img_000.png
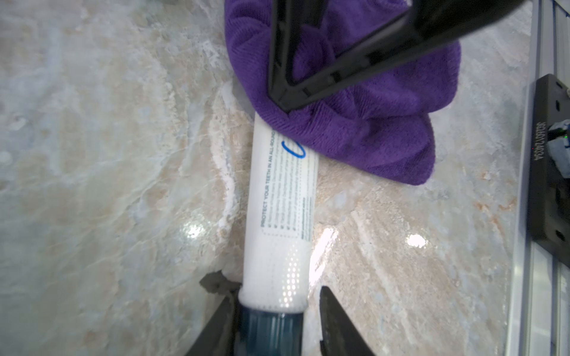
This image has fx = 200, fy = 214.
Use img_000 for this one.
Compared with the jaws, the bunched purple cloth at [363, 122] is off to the right.
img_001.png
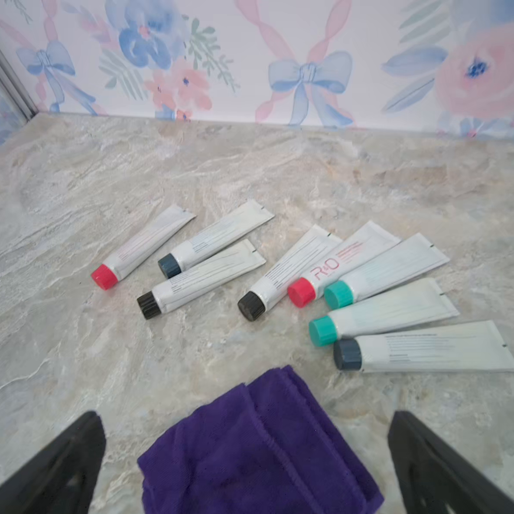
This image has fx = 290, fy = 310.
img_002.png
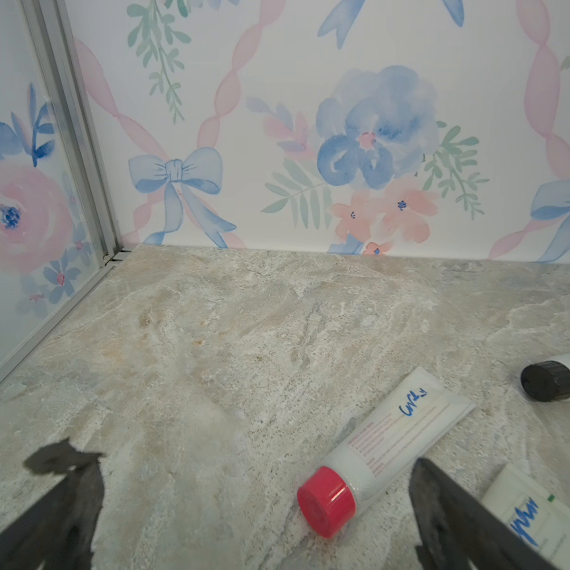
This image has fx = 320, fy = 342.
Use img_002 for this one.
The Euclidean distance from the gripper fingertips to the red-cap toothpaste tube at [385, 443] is 136 millimetres.
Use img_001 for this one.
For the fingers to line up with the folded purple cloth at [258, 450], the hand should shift 2 millimetres to the right.
